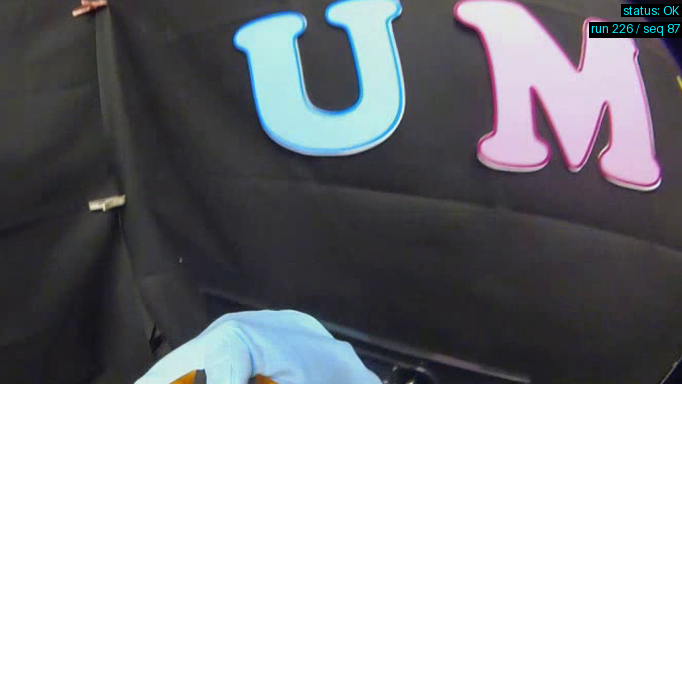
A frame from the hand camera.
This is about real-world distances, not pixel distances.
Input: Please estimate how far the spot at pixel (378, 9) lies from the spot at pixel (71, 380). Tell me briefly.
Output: Roughly 1363 millimetres in a straight line.
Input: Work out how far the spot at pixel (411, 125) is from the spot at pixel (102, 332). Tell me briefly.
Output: 1069 millimetres or so.
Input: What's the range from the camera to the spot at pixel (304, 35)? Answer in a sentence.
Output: It's about 563 millimetres away.
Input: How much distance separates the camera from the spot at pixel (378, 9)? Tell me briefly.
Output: Estimated at 499 millimetres.
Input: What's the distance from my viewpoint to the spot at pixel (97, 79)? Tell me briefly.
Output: Looks like 775 millimetres.
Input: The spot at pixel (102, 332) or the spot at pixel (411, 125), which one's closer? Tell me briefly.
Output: Closer: the spot at pixel (411, 125)
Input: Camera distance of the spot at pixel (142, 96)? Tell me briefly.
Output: Approximately 754 millimetres.
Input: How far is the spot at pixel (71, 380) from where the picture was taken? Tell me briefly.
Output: Close to 631 millimetres.
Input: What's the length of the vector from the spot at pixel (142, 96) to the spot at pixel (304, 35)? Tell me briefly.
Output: Straight line: 494 millimetres.
